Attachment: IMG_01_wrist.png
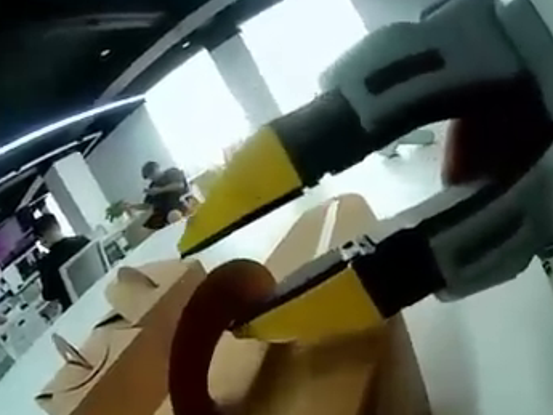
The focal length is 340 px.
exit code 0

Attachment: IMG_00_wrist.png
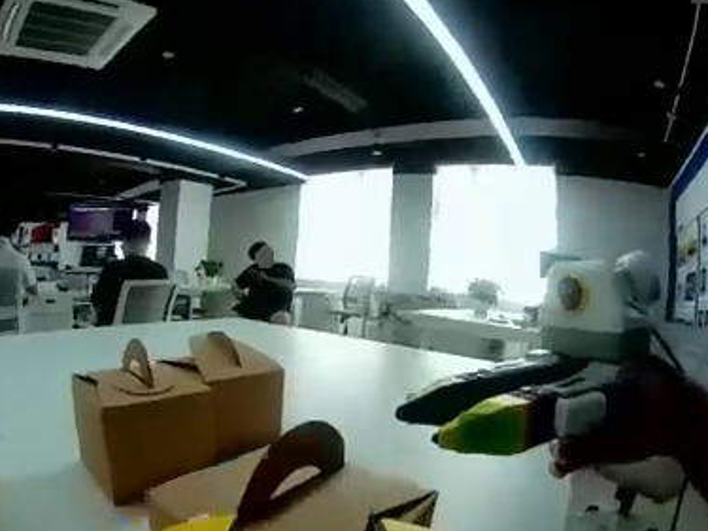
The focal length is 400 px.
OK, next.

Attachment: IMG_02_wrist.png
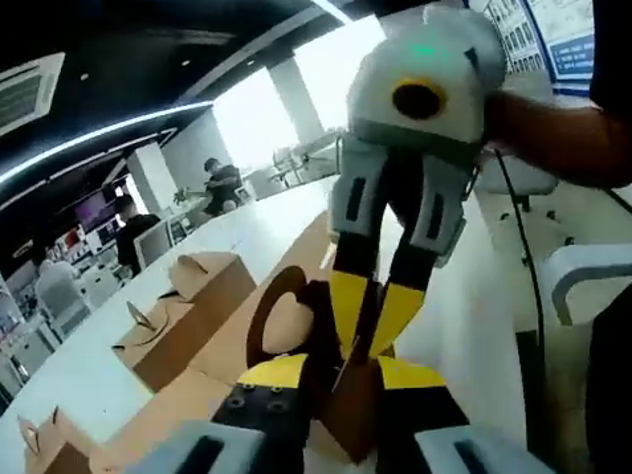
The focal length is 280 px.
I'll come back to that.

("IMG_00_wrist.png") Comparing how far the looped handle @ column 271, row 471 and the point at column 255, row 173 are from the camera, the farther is the point at column 255, row 173.
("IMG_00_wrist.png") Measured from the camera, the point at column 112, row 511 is 0.21 meters away.
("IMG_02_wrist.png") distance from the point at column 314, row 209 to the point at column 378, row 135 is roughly 0.55 meters
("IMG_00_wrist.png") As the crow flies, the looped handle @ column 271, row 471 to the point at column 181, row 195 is 6.03 meters.
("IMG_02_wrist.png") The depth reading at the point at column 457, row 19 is 0.10 meters.
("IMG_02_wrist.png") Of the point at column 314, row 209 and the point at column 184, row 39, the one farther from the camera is the point at column 184, row 39.
